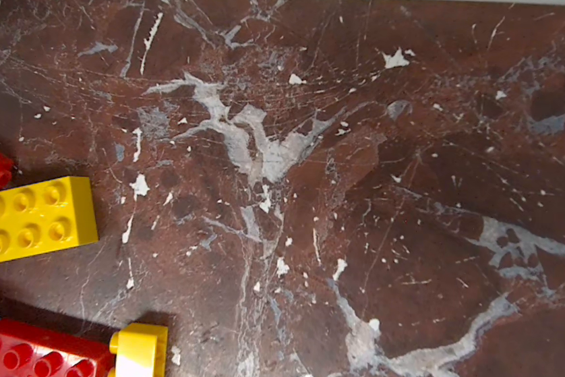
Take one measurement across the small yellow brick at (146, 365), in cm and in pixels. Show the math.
Physical size ≈ 2.3 cm
Edges: (115, 364), (165, 367)
Size in the image = √((165 - 115)² + (367 - 364)²) = 50 px
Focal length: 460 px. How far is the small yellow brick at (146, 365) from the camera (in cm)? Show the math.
Distance = focal length × physical size / size in the image = 460 × 2.3 / 50 = 21.2 cm
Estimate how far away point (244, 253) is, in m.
0.23
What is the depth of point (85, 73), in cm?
24.4
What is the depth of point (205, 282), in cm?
22.9
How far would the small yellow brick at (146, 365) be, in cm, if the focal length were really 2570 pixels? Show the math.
Distance = focal length × physical size / size in the image = 2570 × 2.3 / 50 = 118.2 cm
